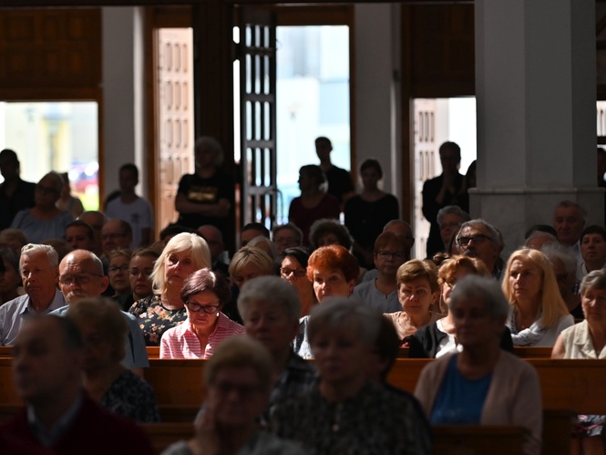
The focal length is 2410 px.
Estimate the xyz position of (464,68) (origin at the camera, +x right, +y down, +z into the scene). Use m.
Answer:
(1.88, -1.85, 28.15)

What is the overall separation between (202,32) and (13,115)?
35.3 m

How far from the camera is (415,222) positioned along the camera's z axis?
28744 millimetres

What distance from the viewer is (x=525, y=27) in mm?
17635

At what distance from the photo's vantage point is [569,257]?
1361 centimetres

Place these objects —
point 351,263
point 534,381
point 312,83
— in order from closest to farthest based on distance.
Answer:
point 534,381
point 351,263
point 312,83

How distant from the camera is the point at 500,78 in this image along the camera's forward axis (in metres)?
17.9

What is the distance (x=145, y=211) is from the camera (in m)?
22.7

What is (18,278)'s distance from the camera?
15204 millimetres

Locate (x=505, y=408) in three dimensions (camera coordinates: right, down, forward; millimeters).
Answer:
(701, 629, 8359)

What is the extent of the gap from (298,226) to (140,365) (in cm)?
988

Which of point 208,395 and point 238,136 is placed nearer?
point 208,395

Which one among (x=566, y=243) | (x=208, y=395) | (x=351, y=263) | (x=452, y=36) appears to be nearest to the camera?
(x=208, y=395)

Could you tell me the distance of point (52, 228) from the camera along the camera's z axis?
19862 mm

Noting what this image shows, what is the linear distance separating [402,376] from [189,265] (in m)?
3.11

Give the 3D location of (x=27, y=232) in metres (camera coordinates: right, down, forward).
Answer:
(-2.28, 0.04, 19.98)

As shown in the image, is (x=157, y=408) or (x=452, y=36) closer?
(x=157, y=408)

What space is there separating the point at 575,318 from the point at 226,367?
698 centimetres

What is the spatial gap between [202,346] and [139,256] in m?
2.05

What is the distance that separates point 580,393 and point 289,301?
2.63 metres

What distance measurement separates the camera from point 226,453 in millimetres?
6749

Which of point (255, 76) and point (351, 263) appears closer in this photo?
point (351, 263)

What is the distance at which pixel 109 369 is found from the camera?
850cm
